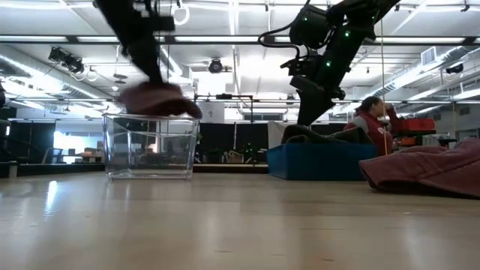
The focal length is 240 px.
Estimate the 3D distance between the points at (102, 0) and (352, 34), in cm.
43.5
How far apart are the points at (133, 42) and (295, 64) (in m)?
0.30
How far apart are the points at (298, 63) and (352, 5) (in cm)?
13.3
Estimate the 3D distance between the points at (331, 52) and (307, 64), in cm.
5.0
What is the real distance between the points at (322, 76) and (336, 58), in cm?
4.0
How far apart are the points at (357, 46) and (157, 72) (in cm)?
38.5
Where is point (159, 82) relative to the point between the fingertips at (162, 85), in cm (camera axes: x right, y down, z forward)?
-0.3, -0.4, -1.1
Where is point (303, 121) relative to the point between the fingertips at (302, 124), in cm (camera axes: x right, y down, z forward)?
-0.5, -0.7, -2.7
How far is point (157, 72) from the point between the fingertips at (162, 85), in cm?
3.3
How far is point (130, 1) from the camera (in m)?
0.43
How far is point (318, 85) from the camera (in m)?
0.42
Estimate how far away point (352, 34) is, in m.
0.44
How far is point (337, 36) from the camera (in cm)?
45.1
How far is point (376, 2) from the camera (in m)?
0.43
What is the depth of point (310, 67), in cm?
48.6
